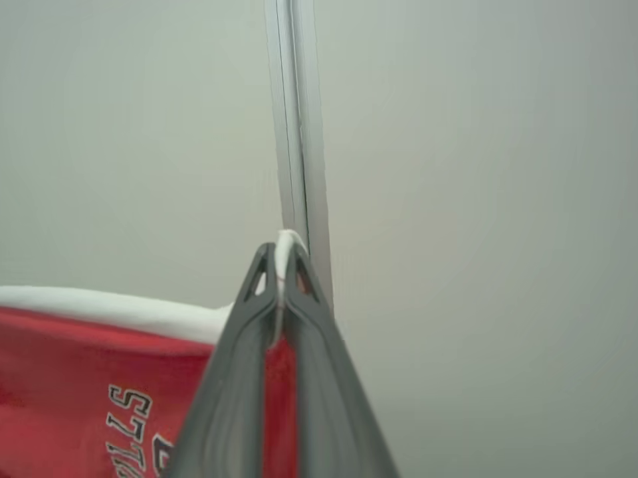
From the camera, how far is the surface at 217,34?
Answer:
It's about 47.0 centimetres away.
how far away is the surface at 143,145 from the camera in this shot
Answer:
The surface at 143,145 sits about 51.8 centimetres away.
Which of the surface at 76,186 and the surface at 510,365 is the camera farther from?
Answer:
The surface at 76,186 is the more distant one.
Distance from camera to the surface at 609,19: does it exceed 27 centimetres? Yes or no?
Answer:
Yes.
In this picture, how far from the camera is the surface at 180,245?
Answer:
It's about 53.1 centimetres away.
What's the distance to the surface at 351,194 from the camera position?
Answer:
Roughly 46.3 centimetres.
